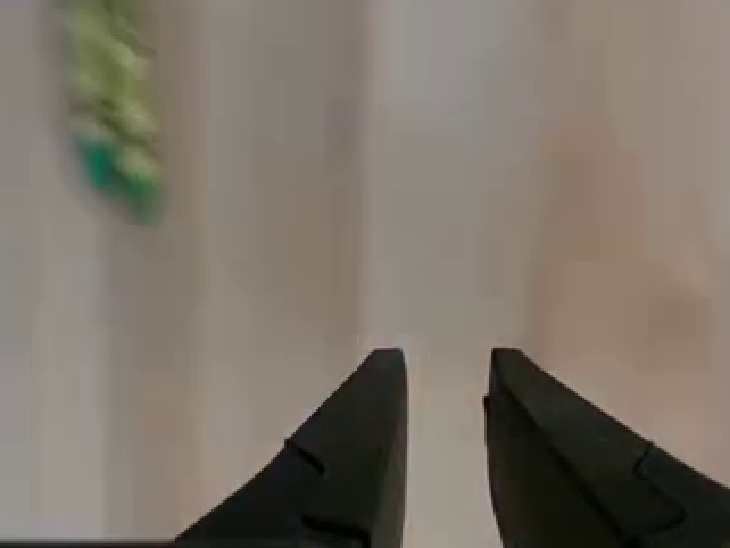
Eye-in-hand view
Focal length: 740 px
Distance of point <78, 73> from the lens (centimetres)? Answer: Somewhere near 19.2 centimetres.
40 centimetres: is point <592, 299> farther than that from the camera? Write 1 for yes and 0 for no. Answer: 0
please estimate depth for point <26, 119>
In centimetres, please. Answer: Roughly 19.5 centimetres.
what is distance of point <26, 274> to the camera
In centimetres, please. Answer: Approximately 19.9 centimetres.
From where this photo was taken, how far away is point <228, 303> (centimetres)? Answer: Its depth is about 19.7 centimetres.
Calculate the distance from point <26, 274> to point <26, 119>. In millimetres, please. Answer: Roughly 41 millimetres.
